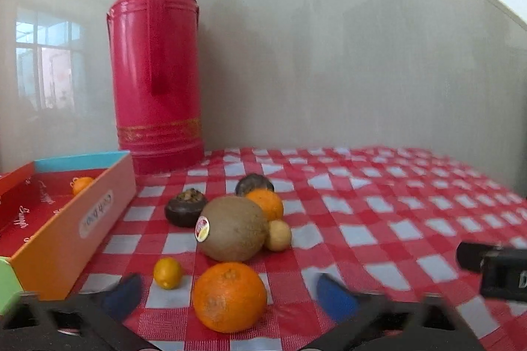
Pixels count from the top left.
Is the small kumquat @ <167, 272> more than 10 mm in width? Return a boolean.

True

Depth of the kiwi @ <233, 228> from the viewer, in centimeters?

The camera is 19 cm from the kiwi @ <233, 228>.

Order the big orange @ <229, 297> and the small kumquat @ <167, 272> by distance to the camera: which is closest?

The big orange is closer to the camera.

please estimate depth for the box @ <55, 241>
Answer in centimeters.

It's 16 cm away.

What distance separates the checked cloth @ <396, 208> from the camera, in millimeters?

About 278 mm from the camera.

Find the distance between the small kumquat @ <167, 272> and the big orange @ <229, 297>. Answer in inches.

The distance is about 2 in.

